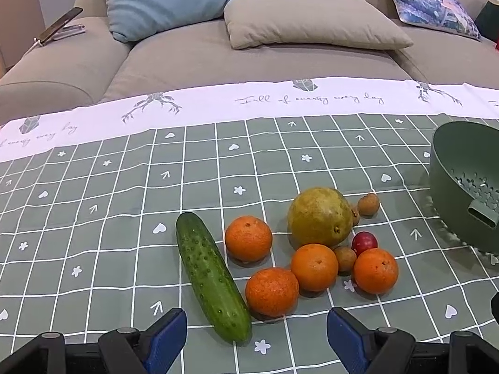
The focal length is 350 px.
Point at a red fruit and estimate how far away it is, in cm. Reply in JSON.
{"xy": [364, 241], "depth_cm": 33.6}
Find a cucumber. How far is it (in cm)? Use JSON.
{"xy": [214, 287], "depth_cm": 29.0}
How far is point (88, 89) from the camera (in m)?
0.667
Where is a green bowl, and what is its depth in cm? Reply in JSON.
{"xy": [496, 195], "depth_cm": 40.8}
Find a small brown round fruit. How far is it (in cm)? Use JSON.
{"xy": [369, 203], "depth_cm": 37.7}
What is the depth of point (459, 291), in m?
0.313
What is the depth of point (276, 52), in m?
0.717
